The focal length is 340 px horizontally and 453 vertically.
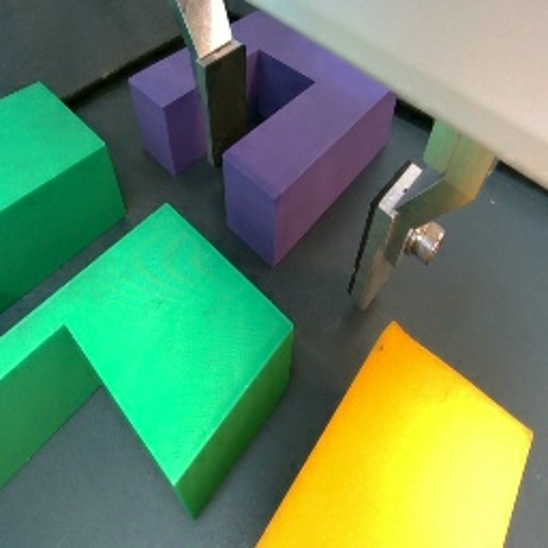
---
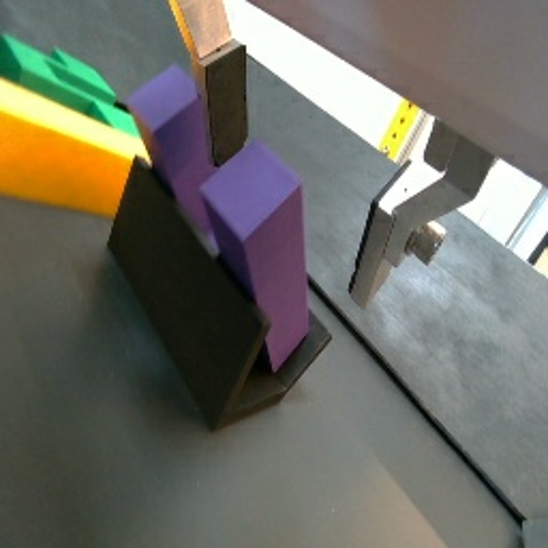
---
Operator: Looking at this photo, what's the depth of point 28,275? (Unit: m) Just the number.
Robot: 0.157
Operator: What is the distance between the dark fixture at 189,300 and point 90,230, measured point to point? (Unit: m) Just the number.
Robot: 0.093
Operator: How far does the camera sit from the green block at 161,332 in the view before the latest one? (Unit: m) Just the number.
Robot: 0.095
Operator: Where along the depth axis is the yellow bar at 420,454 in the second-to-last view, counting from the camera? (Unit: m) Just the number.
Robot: 0.073
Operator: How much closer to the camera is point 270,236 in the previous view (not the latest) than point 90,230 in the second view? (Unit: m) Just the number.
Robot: 0.076
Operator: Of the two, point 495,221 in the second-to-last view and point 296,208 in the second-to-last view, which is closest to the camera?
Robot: point 296,208 in the second-to-last view
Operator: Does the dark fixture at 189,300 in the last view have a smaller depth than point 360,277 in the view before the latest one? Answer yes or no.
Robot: no
